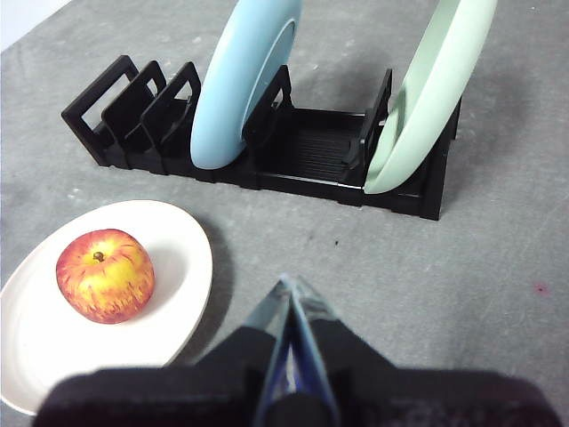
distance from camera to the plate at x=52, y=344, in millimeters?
343 millimeters
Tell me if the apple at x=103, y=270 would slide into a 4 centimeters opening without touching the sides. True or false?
False
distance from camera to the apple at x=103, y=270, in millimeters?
307 millimeters
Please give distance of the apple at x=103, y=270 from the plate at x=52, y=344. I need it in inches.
3.8 inches
